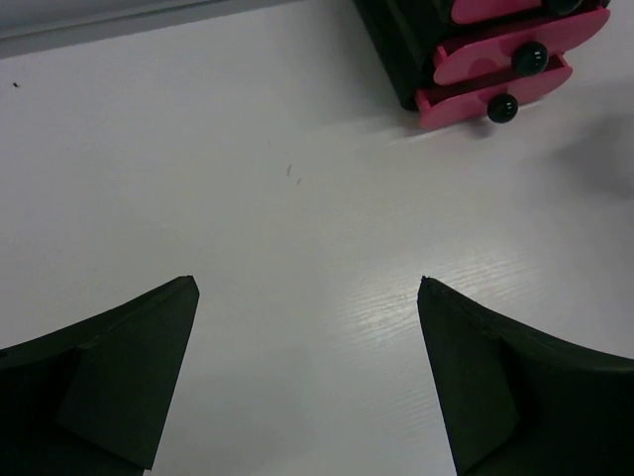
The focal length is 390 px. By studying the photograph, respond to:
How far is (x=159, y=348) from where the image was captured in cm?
11.9

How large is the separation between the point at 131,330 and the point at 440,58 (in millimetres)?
335

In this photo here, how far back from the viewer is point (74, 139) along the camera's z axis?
40.5 centimetres

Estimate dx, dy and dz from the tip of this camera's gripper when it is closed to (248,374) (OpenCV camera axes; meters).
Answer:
(-0.059, 0.104, 0.201)

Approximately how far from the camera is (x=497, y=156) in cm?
42.9

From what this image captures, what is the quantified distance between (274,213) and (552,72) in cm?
32.4

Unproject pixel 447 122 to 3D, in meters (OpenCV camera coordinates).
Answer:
(0.139, -0.127, 0.425)

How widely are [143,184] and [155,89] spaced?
115 mm

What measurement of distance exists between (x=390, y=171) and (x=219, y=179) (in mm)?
181

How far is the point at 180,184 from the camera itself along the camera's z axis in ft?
1.306

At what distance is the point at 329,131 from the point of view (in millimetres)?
425

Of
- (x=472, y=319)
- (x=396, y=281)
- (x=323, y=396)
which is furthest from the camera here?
(x=396, y=281)

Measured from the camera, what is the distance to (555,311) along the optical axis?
1.256 ft

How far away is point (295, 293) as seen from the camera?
374mm

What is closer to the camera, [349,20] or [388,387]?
[388,387]

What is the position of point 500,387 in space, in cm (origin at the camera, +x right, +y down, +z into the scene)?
(3.8, 3.2, 8.2)

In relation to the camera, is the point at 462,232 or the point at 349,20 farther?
the point at 349,20

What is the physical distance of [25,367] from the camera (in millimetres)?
66

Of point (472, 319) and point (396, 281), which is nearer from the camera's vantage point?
point (472, 319)

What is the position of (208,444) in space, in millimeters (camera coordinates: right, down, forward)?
(-97, 178, 333)

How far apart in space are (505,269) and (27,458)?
1.323ft

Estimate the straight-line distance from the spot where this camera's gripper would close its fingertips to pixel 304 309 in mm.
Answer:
226

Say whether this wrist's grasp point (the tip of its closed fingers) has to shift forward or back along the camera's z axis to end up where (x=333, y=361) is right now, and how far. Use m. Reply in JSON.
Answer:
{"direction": "forward", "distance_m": 0.209}

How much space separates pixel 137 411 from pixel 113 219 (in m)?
0.327

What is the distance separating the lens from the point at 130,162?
1.319 ft

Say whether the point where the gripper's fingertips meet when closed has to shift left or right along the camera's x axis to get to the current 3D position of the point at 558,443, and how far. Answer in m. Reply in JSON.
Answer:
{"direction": "right", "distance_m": 0.047}

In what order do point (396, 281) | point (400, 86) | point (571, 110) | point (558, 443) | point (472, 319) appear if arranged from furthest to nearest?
point (571, 110) > point (400, 86) > point (396, 281) > point (472, 319) > point (558, 443)
